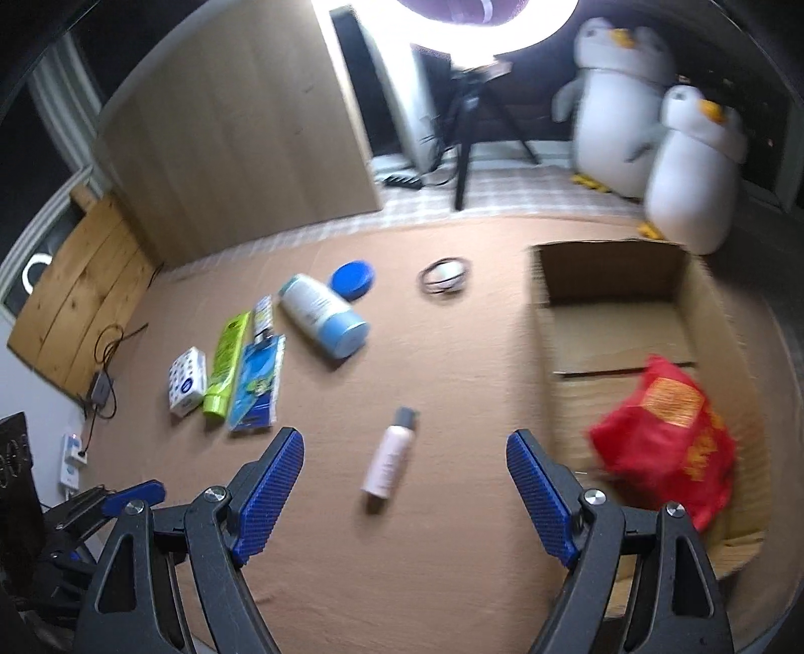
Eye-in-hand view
Counting pixel columns from the left edge, does the white tissue pack at column 187, row 388 sit in a lower-numbered column than the tripod at column 468, row 125? Answer: Yes.
Sweeping across the image from its right edge, which of the white tissue pack at column 187, row 388 or the white-and-blue bottle at column 322, row 314 would the gripper draw level with first? Answer: The white-and-blue bottle.
Suppose the small pink bottle at column 390, row 453 and the wooden panel at column 241, row 140 were aligned directly in front of the lens, one behind the other. Which would hide the other, the wooden panel at column 241, row 140 or the small pink bottle at column 390, row 453? Answer: The small pink bottle.
At a constant speed, which of the small pink bottle at column 390, row 453 or the green tube at column 226, row 361 would the camera reach later if heading straight for it? Answer: The green tube.
For an observer opposite the camera and looking at it, does the white-and-blue bottle at column 322, row 314 appear to the right of the tripod at column 468, row 125? Answer: Yes.
Tap the green tube at column 226, row 361 on its side nearest the small pink bottle at column 390, row 453. Does it scoot right or left as the camera sees it? Answer: Left.
